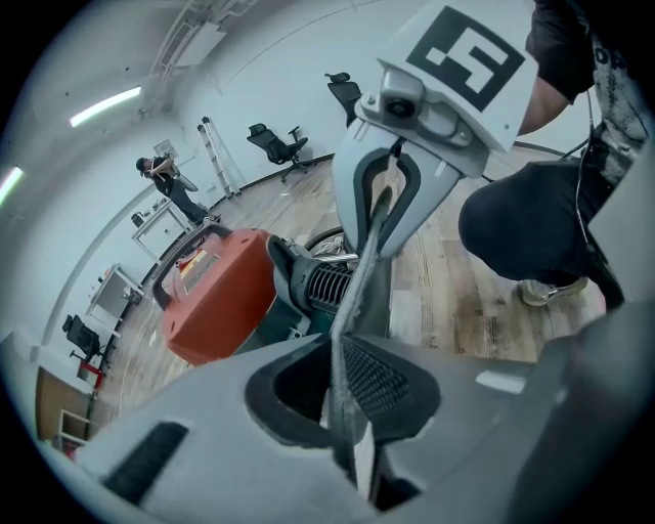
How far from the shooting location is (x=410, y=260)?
0.547 m

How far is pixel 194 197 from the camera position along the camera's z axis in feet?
9.169

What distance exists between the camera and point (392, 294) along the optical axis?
0.485 metres

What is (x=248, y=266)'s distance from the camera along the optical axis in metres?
0.146

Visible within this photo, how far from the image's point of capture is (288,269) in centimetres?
16.2

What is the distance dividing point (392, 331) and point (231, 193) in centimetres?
405.2

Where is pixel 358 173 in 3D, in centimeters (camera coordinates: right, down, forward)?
(2.1, -7.1, 11.8)

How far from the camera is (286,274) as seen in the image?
157mm

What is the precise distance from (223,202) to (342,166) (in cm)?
431.3

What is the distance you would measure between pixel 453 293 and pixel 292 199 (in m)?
1.473

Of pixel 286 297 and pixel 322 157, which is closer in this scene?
pixel 286 297

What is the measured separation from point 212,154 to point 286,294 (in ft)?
13.042

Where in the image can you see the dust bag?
(354,291)

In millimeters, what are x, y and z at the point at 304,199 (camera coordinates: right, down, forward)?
(-260, -544, 1327)

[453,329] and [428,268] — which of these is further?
[428,268]

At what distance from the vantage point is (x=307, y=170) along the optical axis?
2.102 metres

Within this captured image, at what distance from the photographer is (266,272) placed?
0.159m

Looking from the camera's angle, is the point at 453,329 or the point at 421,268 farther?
the point at 421,268
